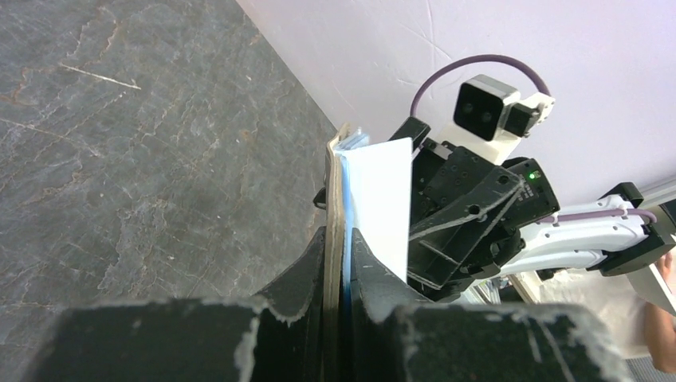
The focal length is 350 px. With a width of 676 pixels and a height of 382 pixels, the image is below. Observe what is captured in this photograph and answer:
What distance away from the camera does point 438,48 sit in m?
0.633

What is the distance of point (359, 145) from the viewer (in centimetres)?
16.3

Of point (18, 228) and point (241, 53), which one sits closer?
point (18, 228)

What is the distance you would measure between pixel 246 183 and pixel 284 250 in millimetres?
93

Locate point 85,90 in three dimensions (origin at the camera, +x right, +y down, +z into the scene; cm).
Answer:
(-23.4, -9.2, 31.0)

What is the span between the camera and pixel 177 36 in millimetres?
446

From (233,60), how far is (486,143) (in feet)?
1.336

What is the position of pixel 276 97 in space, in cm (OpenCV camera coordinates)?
(-11.2, -15.8, 57.5)

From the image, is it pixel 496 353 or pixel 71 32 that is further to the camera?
pixel 71 32

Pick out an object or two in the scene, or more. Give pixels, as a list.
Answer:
- white card [383,200]

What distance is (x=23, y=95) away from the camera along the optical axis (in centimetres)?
26.6

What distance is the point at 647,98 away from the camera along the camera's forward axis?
0.603 m

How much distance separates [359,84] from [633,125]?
0.518 metres

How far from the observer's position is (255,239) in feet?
1.278

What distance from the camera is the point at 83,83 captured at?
0.311 metres

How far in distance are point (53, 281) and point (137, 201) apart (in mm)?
90

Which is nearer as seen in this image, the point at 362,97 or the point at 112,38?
the point at 112,38

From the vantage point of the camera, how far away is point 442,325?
0.105 feet
